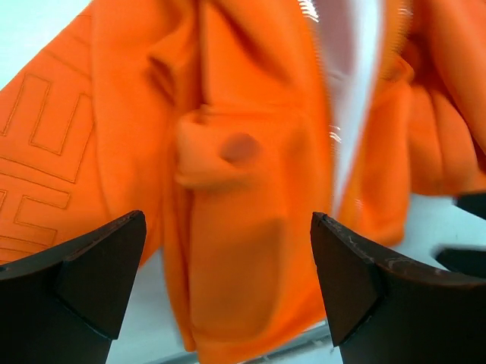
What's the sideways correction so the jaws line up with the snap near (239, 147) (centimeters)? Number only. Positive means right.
0.6

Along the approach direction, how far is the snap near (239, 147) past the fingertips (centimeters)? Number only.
7.6

